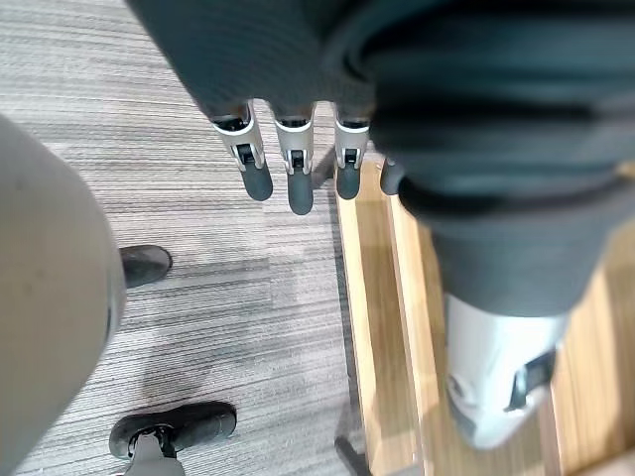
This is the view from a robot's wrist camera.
### i need the depth for point (x=389, y=147)
Give it in centimetres.
6.1 centimeters.

### i need the depth for point (x=234, y=230)
Give it in centimetres.
55.2 centimeters.

### i need the depth for point (x=241, y=331)
Give it in centimetres.
54.3 centimeters.

### i need the depth for point (x=282, y=229)
Give it in centimetres.
58.4 centimeters.

### i need the depth for point (x=204, y=229)
Give it in centimetres.
53.5 centimeters.

### i need the depth for point (x=176, y=339)
Give it in centimetres.
50.7 centimeters.

### the depth at point (x=335, y=375)? Give it in centimetres.
59.8 centimeters.

### Please compute the straight-line distance between point (x=204, y=229) and point (x=282, y=229). Give it in centimetres.
14.0 centimeters.

